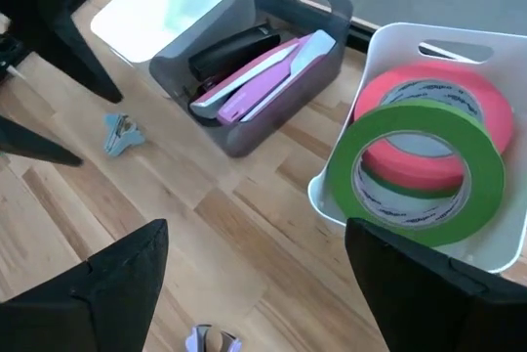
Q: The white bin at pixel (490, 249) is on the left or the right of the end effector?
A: right
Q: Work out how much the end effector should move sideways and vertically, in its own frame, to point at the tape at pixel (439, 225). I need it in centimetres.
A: 15.3 cm to the right, 6.7 cm down
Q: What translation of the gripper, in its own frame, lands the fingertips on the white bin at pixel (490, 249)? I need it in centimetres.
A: 16.7 cm to the right, 6.8 cm down, 9.0 cm forward
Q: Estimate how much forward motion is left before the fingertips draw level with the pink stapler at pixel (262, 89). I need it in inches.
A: 10.9 in
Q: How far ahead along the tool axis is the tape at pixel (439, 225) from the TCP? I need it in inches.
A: 4.9 in
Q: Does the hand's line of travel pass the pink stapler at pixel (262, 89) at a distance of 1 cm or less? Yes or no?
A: no
